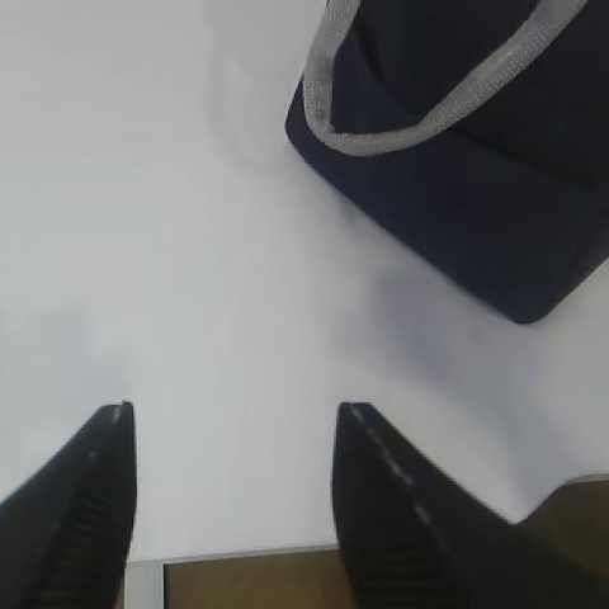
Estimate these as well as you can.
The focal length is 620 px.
Move the end effector until it points at the lunch bag @ (478,179) — how far in each direction, sideways and vertical in metres?
Answer: right by 0.135, up by 0.003
how far forward along the gripper's axis is the lunch bag @ (478,179) relative to the finger tips
Measure in metres. Digits only.
Answer: 0.239
